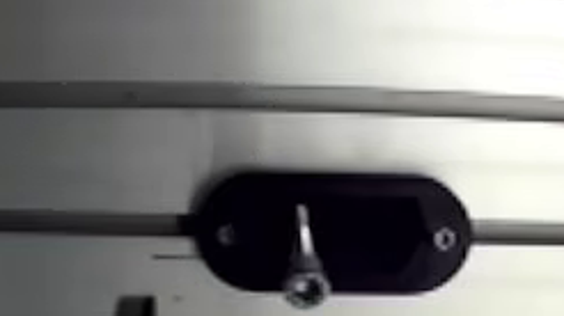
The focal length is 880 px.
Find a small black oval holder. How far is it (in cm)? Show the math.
Pixel: (386, 232)
Opposite edges: (189, 233), (473, 233)
Apparent size = 473 − 189 = 284 px
Real size ≈ 10.7 cm
Distance from the camera = focal length × real size ÷ apparent size = 880 × 10.7 ÷ 284 = 33.2 cm
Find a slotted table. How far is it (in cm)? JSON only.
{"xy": [397, 30], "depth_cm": 31.7}
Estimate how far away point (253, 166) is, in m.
0.33
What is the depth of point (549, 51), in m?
0.32
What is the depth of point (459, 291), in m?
0.34
